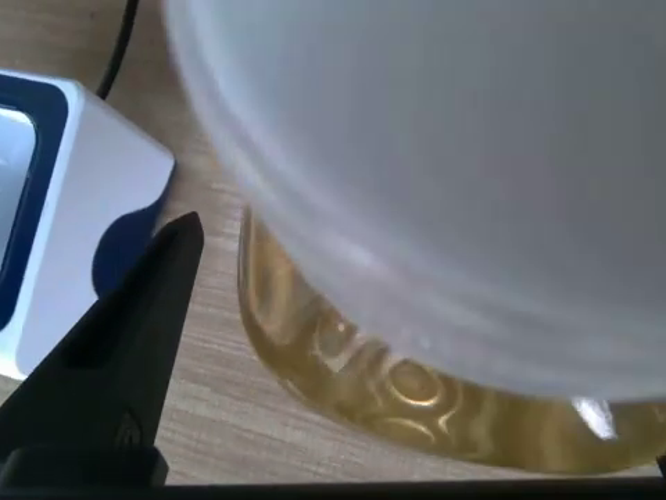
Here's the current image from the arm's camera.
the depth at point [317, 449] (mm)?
about 176 mm
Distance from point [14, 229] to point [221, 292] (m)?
about 0.078 m
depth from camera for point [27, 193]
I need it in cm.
about 15.4 cm
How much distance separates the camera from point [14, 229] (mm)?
about 153 mm
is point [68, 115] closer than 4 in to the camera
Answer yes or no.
no
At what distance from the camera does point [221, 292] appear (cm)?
about 20.0 cm
